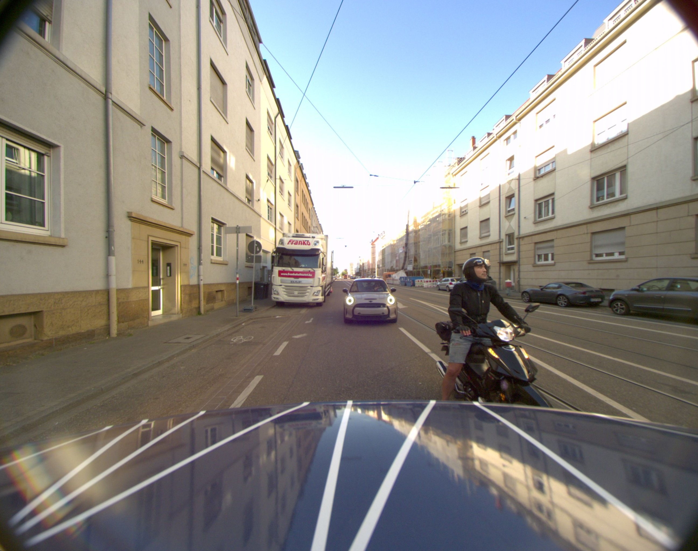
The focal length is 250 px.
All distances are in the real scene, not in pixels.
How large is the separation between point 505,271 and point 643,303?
532 inches

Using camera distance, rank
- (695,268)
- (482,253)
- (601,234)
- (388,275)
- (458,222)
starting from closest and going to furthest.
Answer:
(695,268) < (601,234) < (482,253) < (458,222) < (388,275)

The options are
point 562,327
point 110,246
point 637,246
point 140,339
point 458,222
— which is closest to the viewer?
point 110,246

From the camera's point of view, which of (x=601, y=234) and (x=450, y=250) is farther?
(x=450, y=250)

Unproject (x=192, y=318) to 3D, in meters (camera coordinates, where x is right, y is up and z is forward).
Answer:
(-5.62, -1.44, 8.70)

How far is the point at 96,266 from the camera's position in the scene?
533 cm

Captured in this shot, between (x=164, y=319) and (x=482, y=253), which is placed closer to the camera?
(x=164, y=319)

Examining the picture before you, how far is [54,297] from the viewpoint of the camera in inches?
178

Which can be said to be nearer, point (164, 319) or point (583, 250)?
point (164, 319)

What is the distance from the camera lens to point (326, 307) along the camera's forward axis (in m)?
13.1

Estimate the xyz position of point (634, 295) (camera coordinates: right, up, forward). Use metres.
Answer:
(10.66, -0.66, 9.19)

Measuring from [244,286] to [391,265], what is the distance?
50.1m

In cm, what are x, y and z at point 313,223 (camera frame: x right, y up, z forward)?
(-736, 1069, 4818)

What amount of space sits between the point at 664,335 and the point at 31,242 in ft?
48.4

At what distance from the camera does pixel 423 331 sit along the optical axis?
23.8 ft

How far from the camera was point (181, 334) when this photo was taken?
6545 millimetres

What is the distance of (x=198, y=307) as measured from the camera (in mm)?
8985

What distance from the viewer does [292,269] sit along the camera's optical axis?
11.4m

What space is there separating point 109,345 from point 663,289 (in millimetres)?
16473

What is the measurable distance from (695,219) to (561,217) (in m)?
6.29

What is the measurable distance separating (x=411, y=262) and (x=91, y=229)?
42.1 meters

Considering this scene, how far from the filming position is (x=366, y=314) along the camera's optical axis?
284 inches

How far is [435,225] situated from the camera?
108 ft
